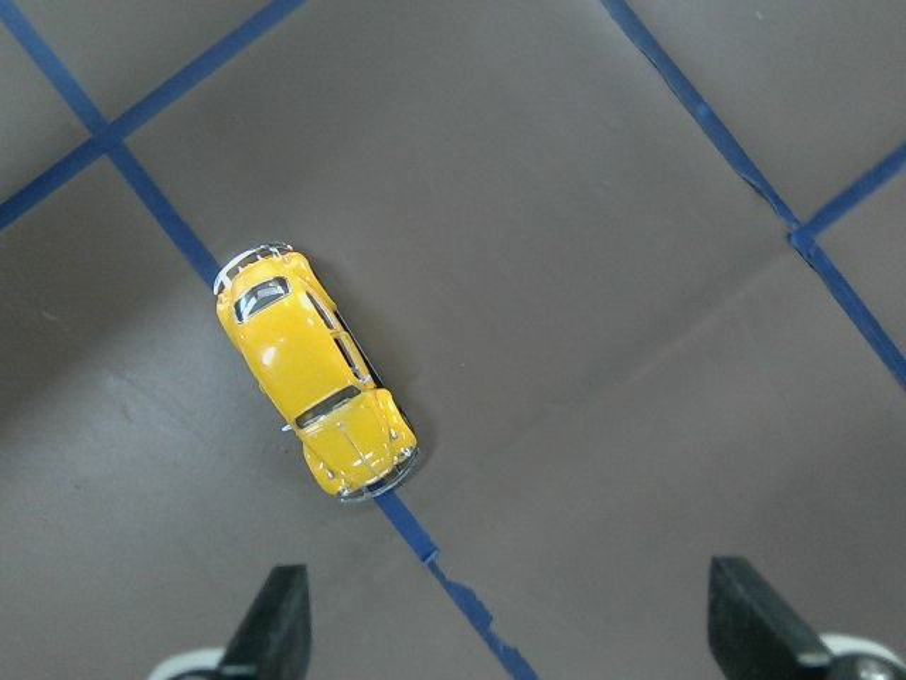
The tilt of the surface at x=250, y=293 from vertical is 56°.
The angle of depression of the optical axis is 88°.
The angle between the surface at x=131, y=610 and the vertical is 90°.
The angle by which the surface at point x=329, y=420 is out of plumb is 71°.
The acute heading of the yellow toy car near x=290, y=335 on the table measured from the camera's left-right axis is 58°.
